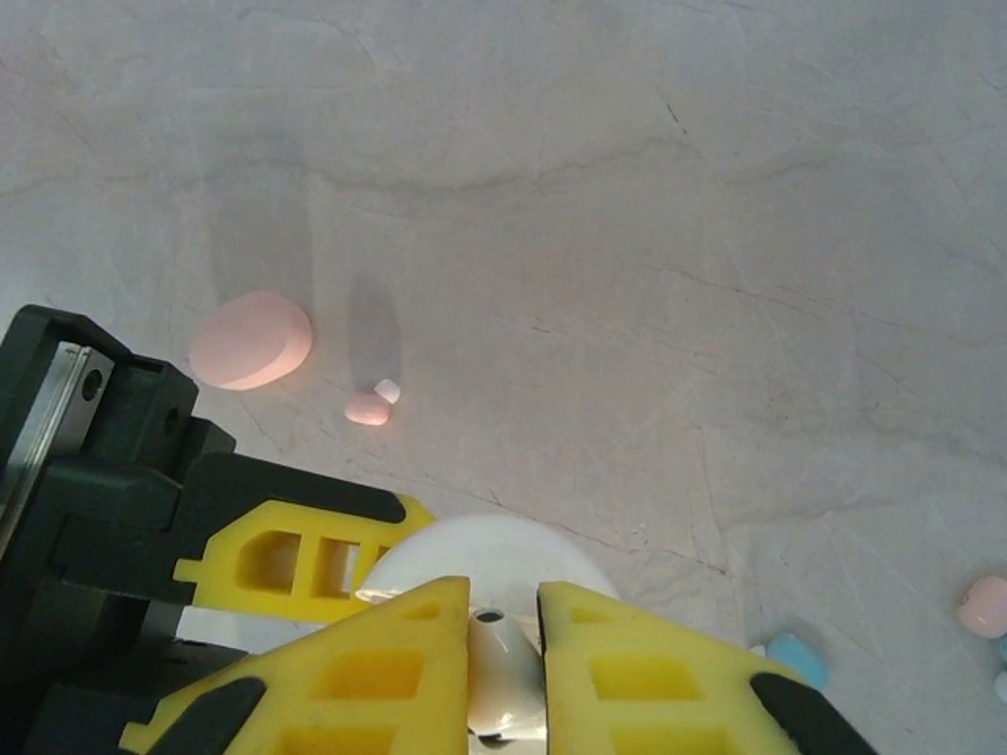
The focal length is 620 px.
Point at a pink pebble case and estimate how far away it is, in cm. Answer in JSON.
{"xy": [252, 338], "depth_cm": 29.4}
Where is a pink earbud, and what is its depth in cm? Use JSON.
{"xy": [368, 409], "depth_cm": 28.6}
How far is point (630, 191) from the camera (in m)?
0.280
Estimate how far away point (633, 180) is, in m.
0.281
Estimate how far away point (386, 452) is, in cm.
29.2
